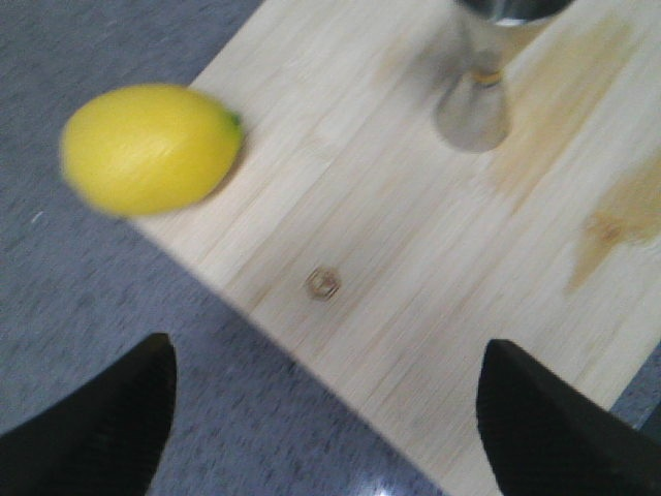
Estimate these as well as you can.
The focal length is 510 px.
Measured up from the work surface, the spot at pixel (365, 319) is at 1.9 cm.
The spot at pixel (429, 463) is 1.8 cm above the work surface.
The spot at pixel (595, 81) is 1.8 cm above the work surface.
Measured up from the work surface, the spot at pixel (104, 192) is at 6.6 cm.
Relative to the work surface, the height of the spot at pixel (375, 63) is 1.8 cm.
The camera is 28.0 cm above the work surface.
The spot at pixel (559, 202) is 1.8 cm above the work surface.
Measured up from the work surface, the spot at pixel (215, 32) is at 0.0 cm.
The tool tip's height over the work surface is 16.0 cm.
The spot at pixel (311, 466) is 0.0 cm above the work surface.
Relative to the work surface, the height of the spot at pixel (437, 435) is 1.8 cm.
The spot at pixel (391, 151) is 1.8 cm above the work surface.
